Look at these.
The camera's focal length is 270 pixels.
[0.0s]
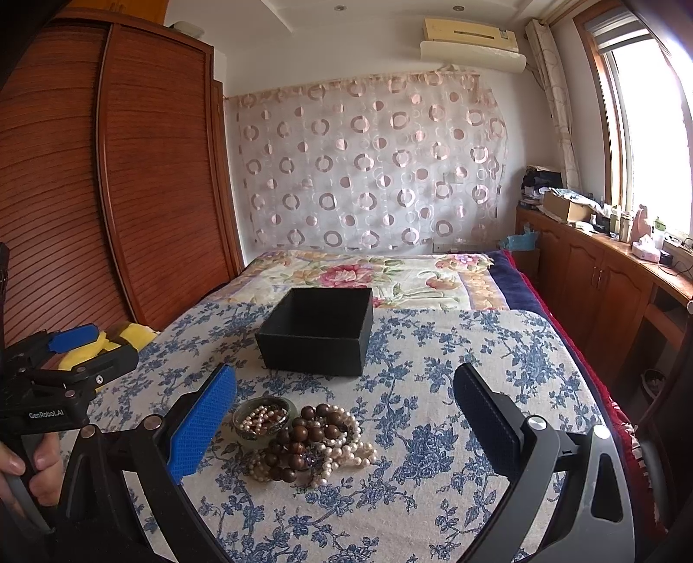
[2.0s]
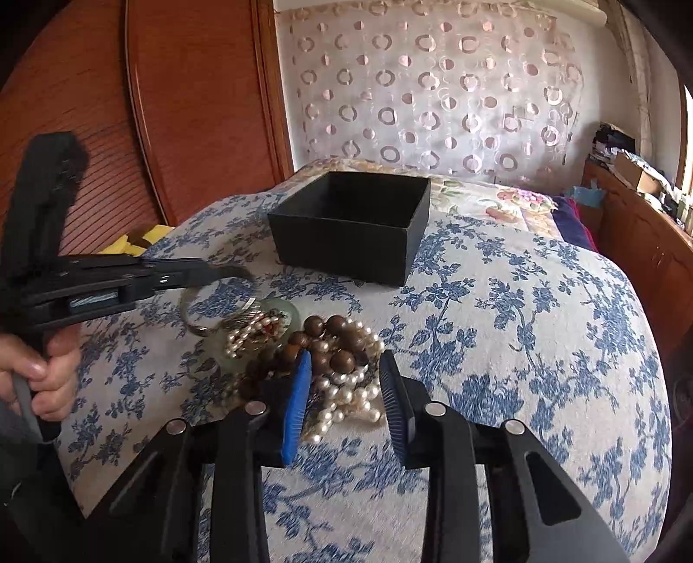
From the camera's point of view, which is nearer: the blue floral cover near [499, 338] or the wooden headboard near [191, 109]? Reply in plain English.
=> That would be the blue floral cover.
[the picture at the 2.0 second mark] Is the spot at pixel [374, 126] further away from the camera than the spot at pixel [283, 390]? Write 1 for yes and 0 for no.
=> 1
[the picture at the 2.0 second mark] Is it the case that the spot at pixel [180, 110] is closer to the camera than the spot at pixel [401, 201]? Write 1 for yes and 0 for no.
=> 0
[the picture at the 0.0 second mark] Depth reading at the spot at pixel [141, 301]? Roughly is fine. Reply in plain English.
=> The spot at pixel [141, 301] sits about 81 centimeters away.
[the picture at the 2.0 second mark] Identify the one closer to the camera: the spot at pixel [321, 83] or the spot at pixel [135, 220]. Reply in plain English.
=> The spot at pixel [135, 220] is the nearer one.
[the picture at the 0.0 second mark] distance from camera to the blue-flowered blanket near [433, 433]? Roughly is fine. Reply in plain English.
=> It's roughly 22 centimeters from the lens.
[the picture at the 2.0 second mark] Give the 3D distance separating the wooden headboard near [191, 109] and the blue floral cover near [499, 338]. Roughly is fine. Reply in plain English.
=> 115 centimeters
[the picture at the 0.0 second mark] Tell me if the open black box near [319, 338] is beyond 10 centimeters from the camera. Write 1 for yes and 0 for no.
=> 1
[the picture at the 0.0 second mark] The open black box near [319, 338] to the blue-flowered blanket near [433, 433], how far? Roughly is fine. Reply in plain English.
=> The distance is about 16 centimeters.
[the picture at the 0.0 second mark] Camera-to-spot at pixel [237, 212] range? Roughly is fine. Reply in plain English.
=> Approximately 229 centimeters.
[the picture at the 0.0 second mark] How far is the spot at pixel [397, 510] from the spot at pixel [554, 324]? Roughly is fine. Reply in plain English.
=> 94 centimeters or so.
